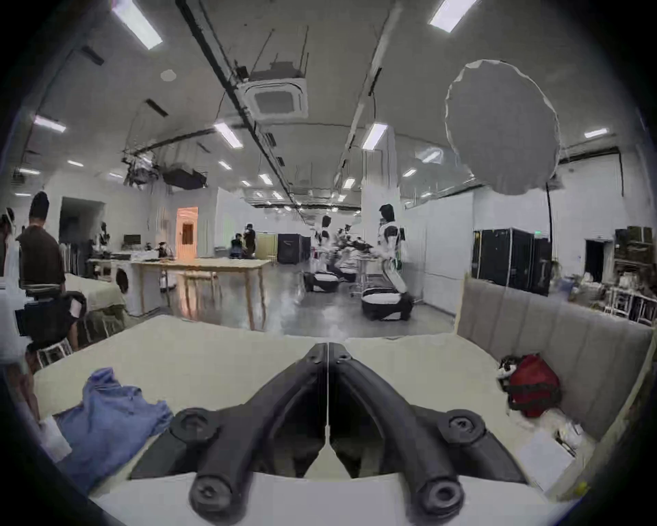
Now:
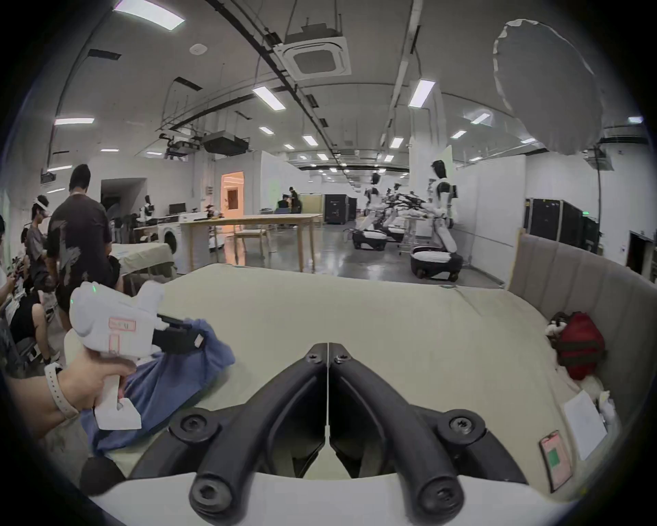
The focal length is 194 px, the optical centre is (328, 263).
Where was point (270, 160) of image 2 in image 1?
[226, 197]
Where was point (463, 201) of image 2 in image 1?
[412, 239]
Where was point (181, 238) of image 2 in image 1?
[132, 278]
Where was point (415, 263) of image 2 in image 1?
[366, 306]
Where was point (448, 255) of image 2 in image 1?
[398, 296]
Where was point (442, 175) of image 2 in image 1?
[390, 218]
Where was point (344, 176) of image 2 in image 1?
[298, 215]
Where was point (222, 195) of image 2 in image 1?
[178, 228]
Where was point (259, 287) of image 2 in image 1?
[204, 348]
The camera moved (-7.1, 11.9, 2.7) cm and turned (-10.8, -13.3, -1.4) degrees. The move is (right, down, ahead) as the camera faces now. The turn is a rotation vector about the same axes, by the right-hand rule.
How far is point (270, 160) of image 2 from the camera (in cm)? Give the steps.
Same point in image 1: (226, 197)
Lens distortion: too large to triangulate
Estimated depth ≈ 665.8 cm
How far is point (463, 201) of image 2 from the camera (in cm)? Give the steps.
Same point in image 1: (412, 239)
Lens distortion: too large to triangulate
Estimated depth ≈ 285.2 cm
